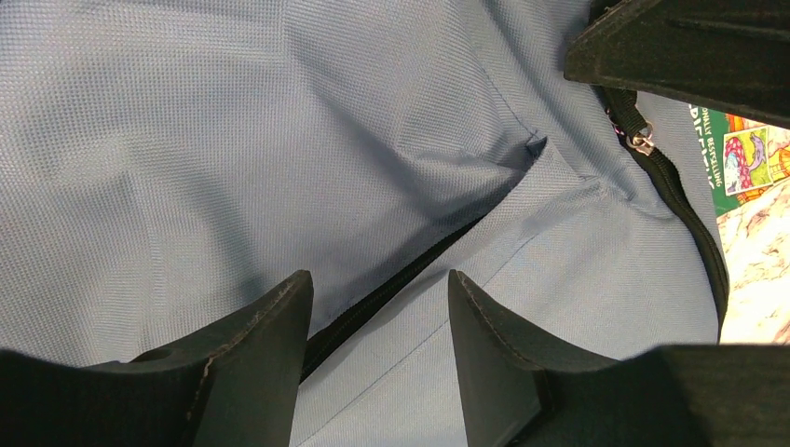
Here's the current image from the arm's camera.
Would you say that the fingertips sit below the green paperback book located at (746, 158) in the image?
Yes
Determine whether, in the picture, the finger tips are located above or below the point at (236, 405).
Above
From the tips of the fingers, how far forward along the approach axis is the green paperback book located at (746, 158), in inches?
4.4 in
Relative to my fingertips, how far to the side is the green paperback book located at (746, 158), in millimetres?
Right by 226 mm
